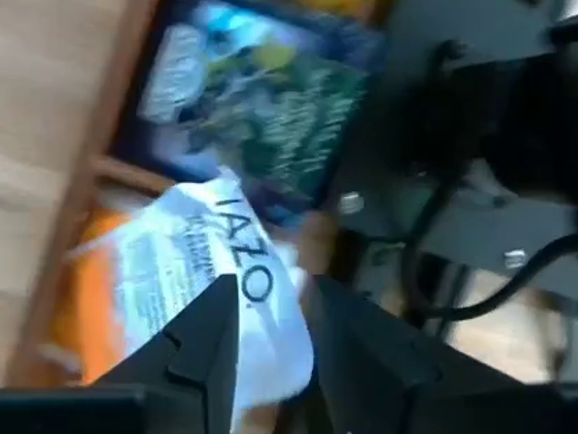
Can you tell how far the point at 78,205 is from the camera, in metres?
Answer: 0.181
For this image, determine the depth of the point at 524,379. I need it in metres.
Answer: 0.306
I need to know which is nearer the camera, the point at 381,354 or the point at 480,343.
Answer: point at 381,354
Quick one: depth of the point at 168,241, in metres?
Answer: 0.129
For the point at 258,61 and the point at 435,36, whose distance to the camera is larger?
Answer: point at 435,36
Let me check the distance from the point at 524,379 to the point at 435,36. I need it in metres.
Answer: 0.226
